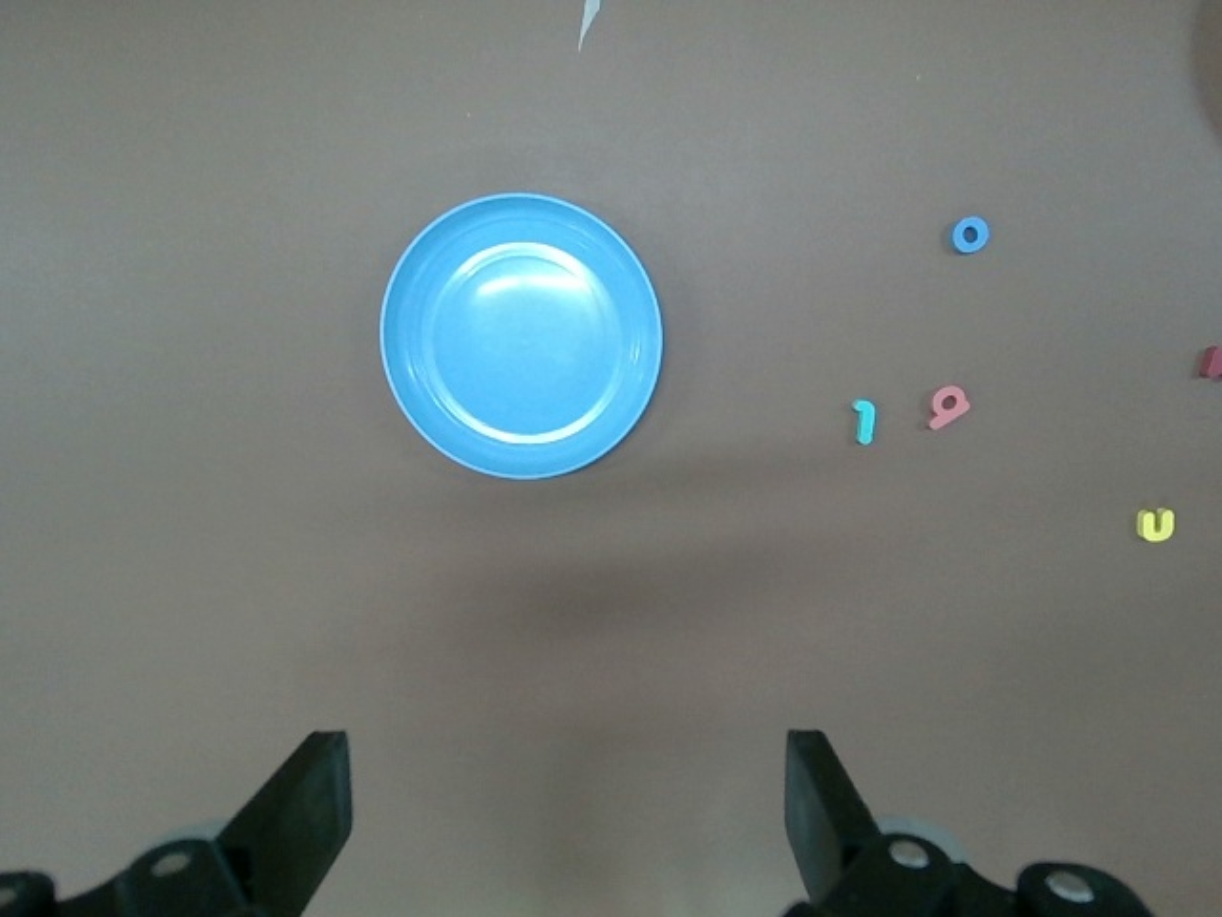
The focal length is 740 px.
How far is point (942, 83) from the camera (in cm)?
50.4
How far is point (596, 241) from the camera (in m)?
0.515
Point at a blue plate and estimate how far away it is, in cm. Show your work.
Location: (520, 310)
Endpoints: (522, 193), (522, 478)
Size in the image = 478 - 193 = 285 px
Actual size ~ 19.9 cm
Depth = focal length * actual size / size in the image = 740 * 19.9 / 285 = 51.7 cm
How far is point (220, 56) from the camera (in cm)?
50.2
